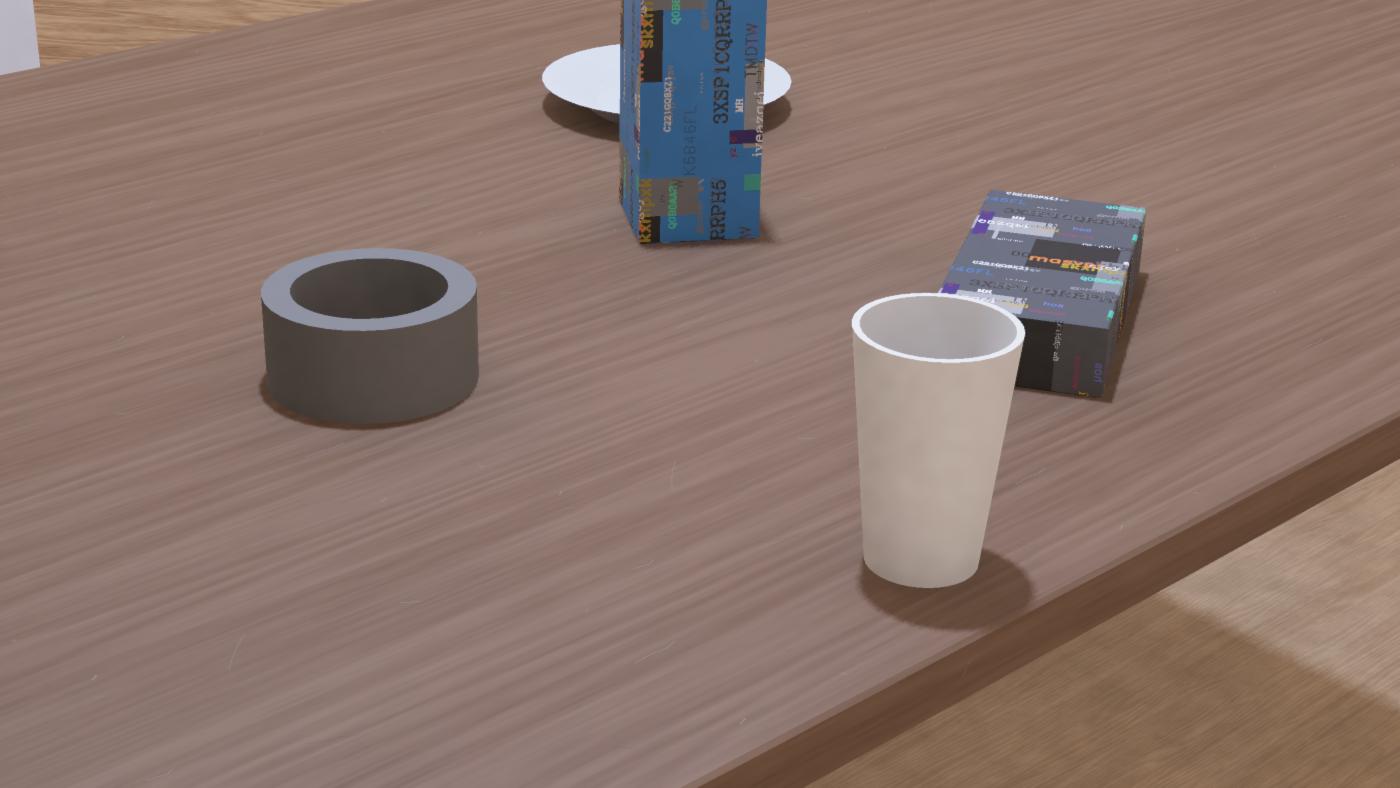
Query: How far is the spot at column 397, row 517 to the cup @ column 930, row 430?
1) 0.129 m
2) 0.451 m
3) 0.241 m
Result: 3
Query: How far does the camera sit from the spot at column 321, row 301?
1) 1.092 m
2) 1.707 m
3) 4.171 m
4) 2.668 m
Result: 1
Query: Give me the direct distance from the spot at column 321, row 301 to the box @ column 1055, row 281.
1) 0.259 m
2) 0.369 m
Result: 2
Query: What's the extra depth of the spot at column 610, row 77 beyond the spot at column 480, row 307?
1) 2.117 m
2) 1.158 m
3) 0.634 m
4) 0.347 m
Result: 4
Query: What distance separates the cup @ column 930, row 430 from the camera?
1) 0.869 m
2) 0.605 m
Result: 1
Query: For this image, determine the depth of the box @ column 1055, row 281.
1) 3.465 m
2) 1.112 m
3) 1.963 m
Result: 2
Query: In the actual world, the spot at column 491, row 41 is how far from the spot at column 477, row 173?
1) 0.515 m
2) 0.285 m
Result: 2
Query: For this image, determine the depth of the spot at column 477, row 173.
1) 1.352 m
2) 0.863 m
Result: 1
